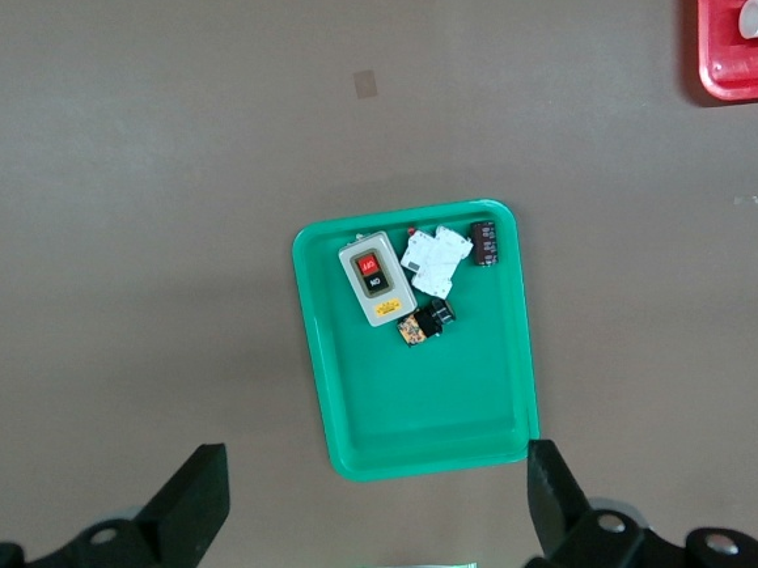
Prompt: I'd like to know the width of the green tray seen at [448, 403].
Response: 26.3 centimetres

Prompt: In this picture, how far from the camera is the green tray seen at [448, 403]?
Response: 65.0 centimetres

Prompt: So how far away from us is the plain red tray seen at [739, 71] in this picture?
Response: 58.6 centimetres

